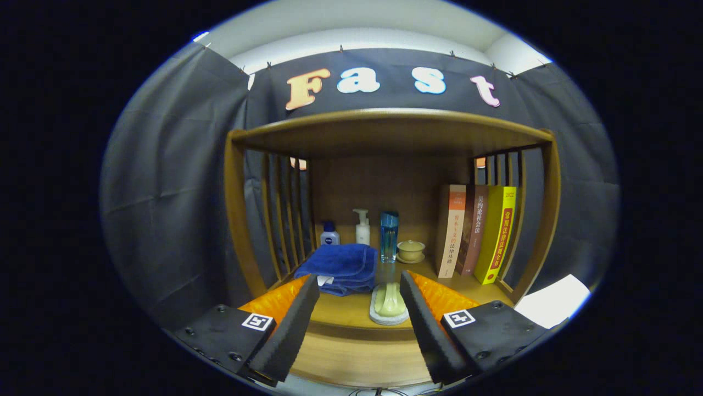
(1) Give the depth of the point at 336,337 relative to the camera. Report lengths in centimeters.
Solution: 25.0 centimeters
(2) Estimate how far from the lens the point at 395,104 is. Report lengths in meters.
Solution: 0.853 meters
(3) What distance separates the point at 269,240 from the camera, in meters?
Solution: 0.379 meters
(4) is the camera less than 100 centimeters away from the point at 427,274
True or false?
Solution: True
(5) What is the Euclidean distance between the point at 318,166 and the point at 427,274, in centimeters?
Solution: 53.4 centimeters
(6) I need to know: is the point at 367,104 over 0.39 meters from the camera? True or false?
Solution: True
